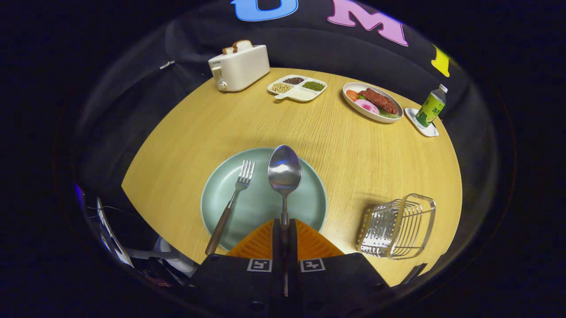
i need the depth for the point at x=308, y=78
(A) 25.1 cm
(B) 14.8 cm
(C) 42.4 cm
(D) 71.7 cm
C
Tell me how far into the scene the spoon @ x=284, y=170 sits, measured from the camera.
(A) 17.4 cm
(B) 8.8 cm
A
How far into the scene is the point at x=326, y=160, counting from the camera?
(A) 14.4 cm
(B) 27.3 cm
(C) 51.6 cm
B
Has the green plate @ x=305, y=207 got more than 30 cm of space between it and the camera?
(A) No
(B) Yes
A
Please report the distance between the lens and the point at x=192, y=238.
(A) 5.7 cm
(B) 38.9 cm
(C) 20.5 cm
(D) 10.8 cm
C
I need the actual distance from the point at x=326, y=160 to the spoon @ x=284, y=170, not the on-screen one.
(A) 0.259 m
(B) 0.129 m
B
